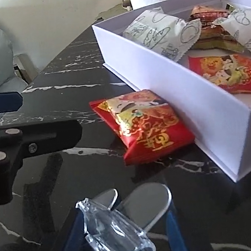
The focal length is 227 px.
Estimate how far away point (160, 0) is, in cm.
26.7
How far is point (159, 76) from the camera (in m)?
0.160
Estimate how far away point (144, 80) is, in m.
0.192
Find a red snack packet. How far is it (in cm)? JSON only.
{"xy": [145, 127], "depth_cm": 15.2}
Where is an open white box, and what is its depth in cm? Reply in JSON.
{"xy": [182, 99], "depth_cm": 14.9}
